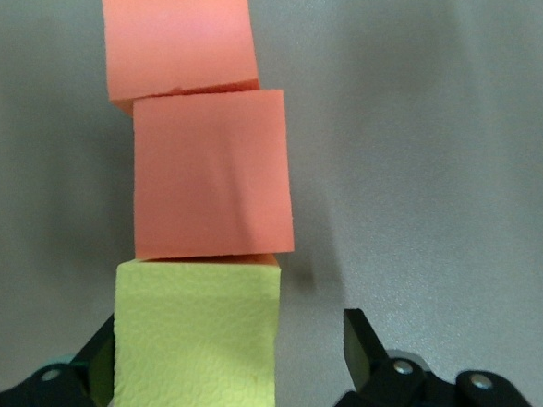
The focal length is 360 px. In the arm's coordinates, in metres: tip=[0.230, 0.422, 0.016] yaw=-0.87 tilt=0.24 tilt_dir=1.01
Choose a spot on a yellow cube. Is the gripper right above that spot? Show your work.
Yellow cube: at (197, 333)
Where the gripper would land: (239, 316)
Error right in the picture ≈ -0.009 m
Error up in the picture ≈ 0.005 m (measured in the arm's xy plane; from this camera angle, the point appears below the landing spot)
Picture right, in the arm's axes = (cos(yaw), sin(yaw)) = (cos(-0.87), sin(-0.87)) = (0.645, -0.764)
Picture up, in the arm's axes = (-sin(yaw), cos(yaw)) = (0.764, 0.645)
Move = error right · picture right + error up · picture up = -0.009 · (0.645, -0.764) + 0.005 · (0.764, 0.645) = (-0.002, 0.010) m
Goal = tip + move = (0.230, 0.422) + (-0.002, 0.010) = (0.228, 0.432) m
Length of the move = √((-0.002)² + 0.010²) = 0.010 m
Lined up (within 0.02 m)? 0.010 < 0.02, so yes
